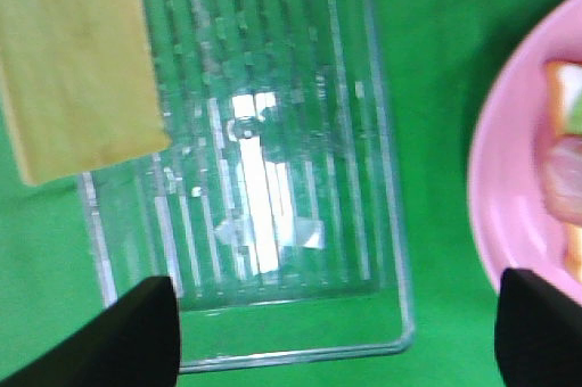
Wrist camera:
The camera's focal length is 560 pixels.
In the image from the wrist camera, what shift lines the gripper up on the yellow cheese square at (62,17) in millimeters? A rough figure will do. Format: JSON Use signs: + is right and up. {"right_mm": -107, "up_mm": 47}
Suppose you drive the end effector forward by 300 mm. Would you still come up short of the yellow cheese square? Format: JSON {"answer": false}
